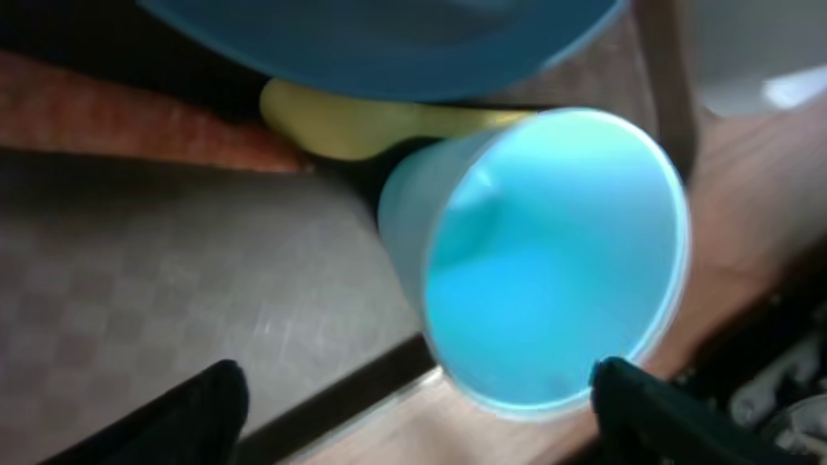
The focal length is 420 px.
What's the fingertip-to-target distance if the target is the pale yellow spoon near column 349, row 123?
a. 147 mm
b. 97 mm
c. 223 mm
b
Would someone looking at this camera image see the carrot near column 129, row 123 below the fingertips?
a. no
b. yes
a
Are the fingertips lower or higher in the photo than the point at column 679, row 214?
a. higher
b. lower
b
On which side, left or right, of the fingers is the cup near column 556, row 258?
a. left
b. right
b
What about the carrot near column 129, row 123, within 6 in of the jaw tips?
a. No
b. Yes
b
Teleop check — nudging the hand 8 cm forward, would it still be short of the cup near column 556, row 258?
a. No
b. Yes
a
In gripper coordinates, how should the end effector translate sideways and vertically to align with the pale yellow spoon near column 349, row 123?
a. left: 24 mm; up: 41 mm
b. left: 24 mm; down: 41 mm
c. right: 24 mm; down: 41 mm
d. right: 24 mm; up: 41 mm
a
